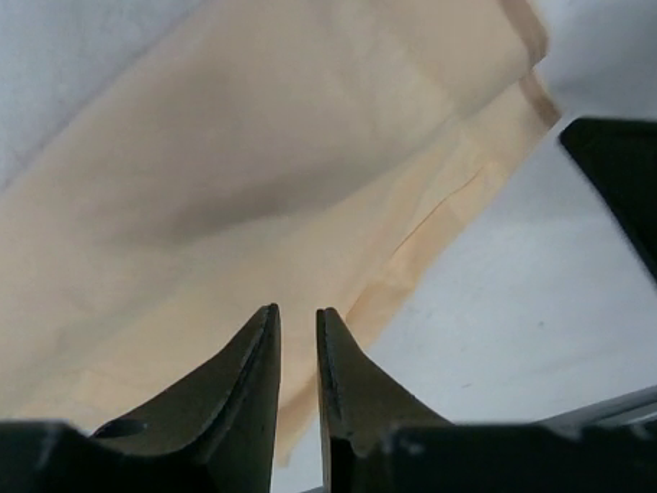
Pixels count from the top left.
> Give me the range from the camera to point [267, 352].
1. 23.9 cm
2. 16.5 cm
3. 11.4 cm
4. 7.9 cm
3.
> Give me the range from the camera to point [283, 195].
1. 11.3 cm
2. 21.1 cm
2.
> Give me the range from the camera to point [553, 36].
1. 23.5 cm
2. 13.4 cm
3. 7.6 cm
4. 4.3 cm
1.
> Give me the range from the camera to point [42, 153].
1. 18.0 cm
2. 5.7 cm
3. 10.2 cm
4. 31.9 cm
1.
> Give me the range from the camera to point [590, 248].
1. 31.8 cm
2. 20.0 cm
1.
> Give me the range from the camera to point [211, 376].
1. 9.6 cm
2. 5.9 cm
1.
